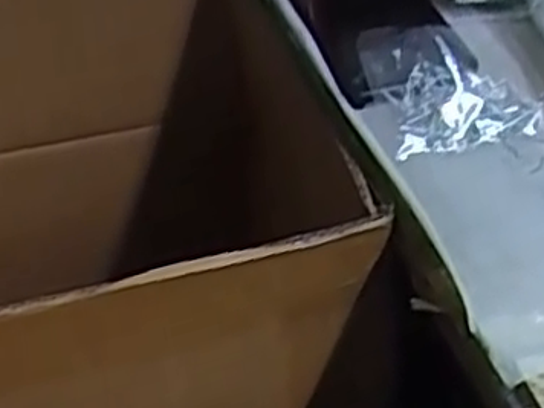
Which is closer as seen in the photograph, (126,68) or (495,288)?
(495,288)

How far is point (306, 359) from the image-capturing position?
557 millimetres

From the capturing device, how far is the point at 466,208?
503mm

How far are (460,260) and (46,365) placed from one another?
8.21 inches

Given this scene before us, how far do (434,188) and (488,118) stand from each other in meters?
0.06

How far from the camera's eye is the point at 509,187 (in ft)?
1.70

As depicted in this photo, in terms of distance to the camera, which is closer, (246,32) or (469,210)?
(469,210)

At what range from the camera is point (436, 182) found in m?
0.52

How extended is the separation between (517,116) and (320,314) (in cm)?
15.5

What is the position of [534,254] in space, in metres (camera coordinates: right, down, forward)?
(0.125, 0.024, 0.478)

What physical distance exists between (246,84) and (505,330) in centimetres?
49.2

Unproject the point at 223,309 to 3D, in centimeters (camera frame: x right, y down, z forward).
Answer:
(-2.5, 5.4, 49.8)

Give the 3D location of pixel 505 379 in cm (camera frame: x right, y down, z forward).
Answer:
(10.0, 7.6, 43.2)

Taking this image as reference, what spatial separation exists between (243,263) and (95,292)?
0.07m

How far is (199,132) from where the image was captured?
92.8cm

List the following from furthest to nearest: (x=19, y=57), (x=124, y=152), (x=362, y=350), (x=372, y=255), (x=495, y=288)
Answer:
(x=124, y=152)
(x=19, y=57)
(x=362, y=350)
(x=372, y=255)
(x=495, y=288)

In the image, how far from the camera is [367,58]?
584 mm

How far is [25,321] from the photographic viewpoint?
455 mm

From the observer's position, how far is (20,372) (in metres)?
0.48

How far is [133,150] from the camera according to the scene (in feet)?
2.77

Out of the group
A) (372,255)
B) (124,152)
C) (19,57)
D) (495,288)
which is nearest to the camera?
(495,288)

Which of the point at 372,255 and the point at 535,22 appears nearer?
the point at 372,255

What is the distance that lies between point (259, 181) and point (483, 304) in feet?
1.72
